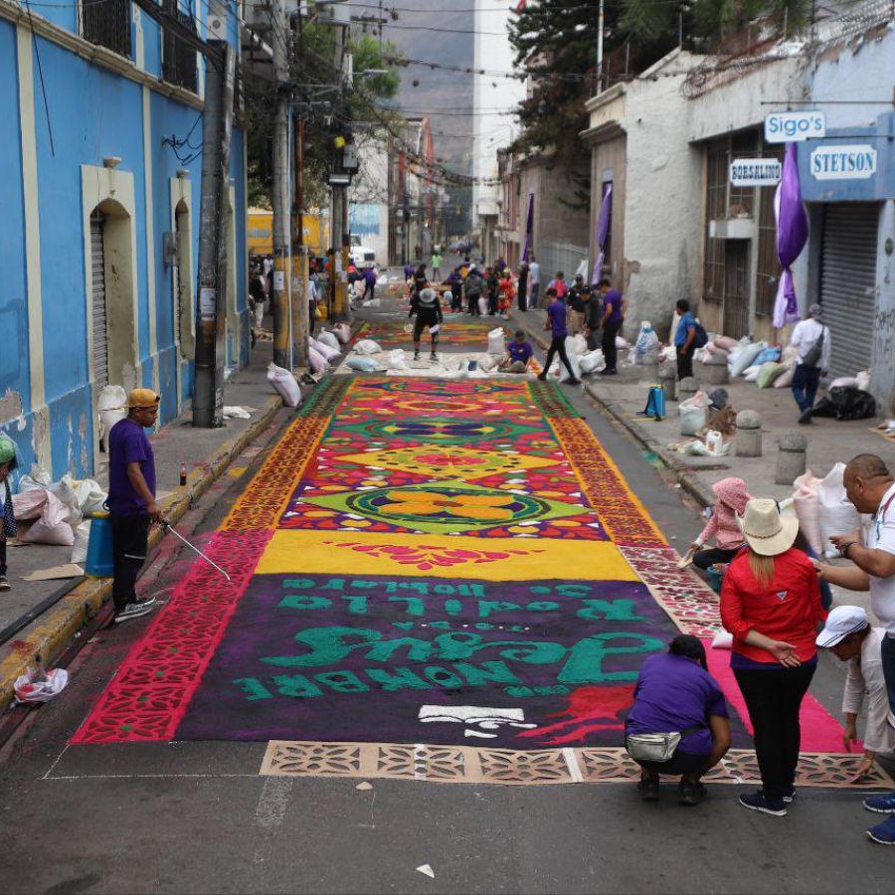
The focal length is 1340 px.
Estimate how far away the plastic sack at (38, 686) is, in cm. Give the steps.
Opposite edges: (13, 689), (68, 683)
Real size ~ 33.5 cm
Size in pixels = sqrt((68 - 13)**2 + (689 - 683)**2) = 55 px
Depth = focal length * real size / size in pixels = 1340 * 33.5 / 55 = 816.2 cm
